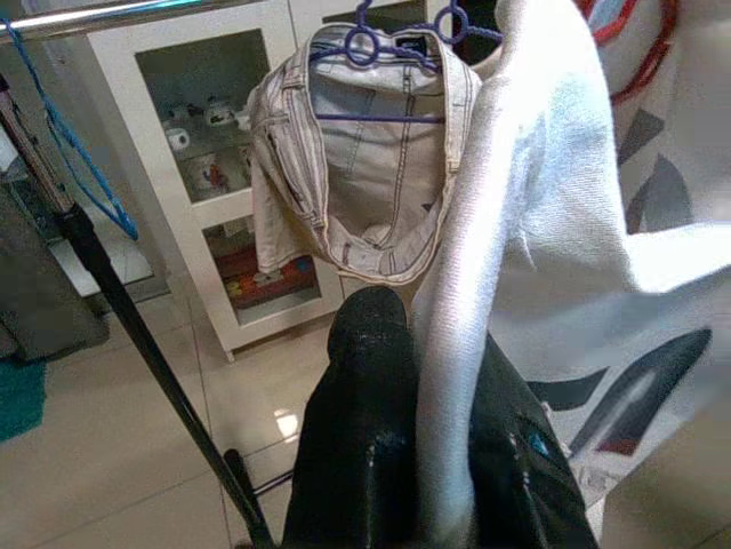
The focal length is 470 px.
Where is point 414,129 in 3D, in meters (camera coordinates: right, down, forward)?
(0.058, -0.195, 0.600)

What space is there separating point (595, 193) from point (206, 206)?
3.356ft

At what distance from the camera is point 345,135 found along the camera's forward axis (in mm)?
628

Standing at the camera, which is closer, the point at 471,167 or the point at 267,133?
the point at 471,167

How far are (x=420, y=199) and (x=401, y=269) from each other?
115 millimetres

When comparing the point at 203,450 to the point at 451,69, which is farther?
the point at 203,450

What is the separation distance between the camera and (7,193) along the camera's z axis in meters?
1.023

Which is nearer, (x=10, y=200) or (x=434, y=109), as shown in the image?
(x=434, y=109)

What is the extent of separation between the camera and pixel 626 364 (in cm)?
15.5

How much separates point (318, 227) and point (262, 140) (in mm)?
143

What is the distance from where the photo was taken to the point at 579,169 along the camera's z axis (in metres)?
0.083

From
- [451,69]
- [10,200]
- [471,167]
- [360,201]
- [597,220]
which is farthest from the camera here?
[10,200]

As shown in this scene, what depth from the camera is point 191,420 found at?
2.276 feet

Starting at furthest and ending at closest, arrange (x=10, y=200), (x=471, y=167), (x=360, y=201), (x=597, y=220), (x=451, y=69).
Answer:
1. (x=10, y=200)
2. (x=360, y=201)
3. (x=451, y=69)
4. (x=597, y=220)
5. (x=471, y=167)

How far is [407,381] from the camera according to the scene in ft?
0.216

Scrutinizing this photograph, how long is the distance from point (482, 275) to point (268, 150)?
605 mm

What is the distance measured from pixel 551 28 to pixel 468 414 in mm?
62

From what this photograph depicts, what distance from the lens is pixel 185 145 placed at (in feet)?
3.193

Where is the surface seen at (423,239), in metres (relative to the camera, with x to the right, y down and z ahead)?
(0.069, -0.051, 0.594)

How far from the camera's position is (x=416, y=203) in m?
0.660

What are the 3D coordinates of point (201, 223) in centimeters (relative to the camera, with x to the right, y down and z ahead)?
(-37.6, -12.6, 103.2)

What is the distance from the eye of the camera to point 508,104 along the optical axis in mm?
65
